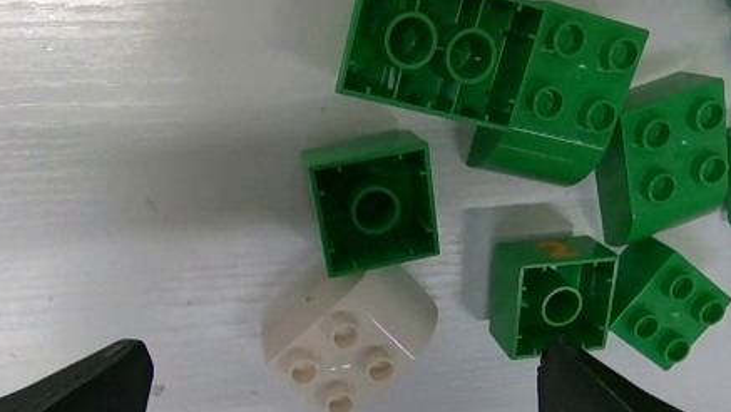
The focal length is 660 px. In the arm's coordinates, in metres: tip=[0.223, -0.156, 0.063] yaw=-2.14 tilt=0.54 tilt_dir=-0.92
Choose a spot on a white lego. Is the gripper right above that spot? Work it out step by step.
White lego: pixel (350, 335)
Going straight down, the gripper lands at: (292, 276)
Offset right in the image ≈ 0.014 m
Offset up in the image ≈ -0.012 m
Image right, in the arm's axes = (cos(yaw), sin(yaw)) = (cos(-2.14), sin(-2.14)) = (-0.539, -0.842)
Image up, in the arm's axes = (-sin(yaw), cos(yaw)) = (0.842, -0.539)
Move = offset right · image right + offset up · image up = 0.014 · (-0.539, -0.842) + (-0.012) · (0.842, -0.539) = (-0.018, -0.005) m
New position = tip + move = (0.223, -0.156) + (-0.018, -0.005) = (0.205, -0.161) m
Length of the move = √((-0.018)² + (-0.005)²) = 0.019 m
Lined up (within 0.02 m)? 0.019 < 0.02, so yes
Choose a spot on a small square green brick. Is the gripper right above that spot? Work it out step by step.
Small square green brick: pixel (372, 185)
Going straight down, the gripper lands at: (292, 276)
Offset right in the image ≈ 0.019 m
Offset up in the image ≈ 0.032 m
Image right, in the arm's axes = (cos(yaw), sin(yaw)) = (cos(-2.14), sin(-2.14)) = (-0.539, -0.842)
Image up, in the arm's axes = (-sin(yaw), cos(yaw)) = (0.842, -0.539)
Move = offset right · image right + offset up · image up = 0.019 · (-0.539, -0.842) + 0.032 · (0.842, -0.539) = (0.017, -0.033) m
New position = tip + move = (0.223, -0.156) + (0.017, -0.033) = (0.240, -0.189) m
Length of the move = √(0.017² + (-0.033)²) = 0.037 m
Lined up (within 0.02 m)? 0.037 ≥ 0.02, so no
